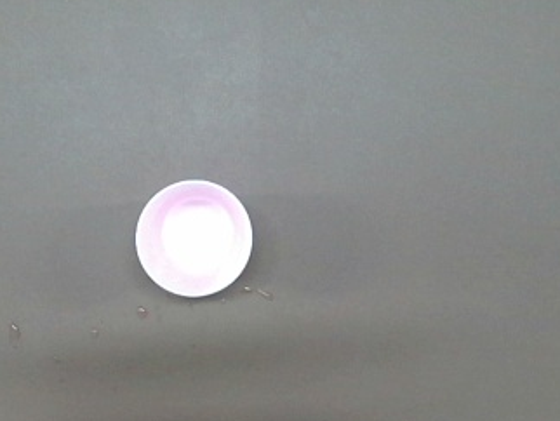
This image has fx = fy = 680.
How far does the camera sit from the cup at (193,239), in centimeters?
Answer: 51.6 cm
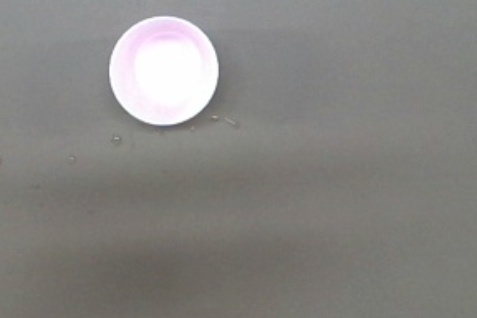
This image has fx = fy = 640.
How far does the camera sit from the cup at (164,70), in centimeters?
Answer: 52.5 cm
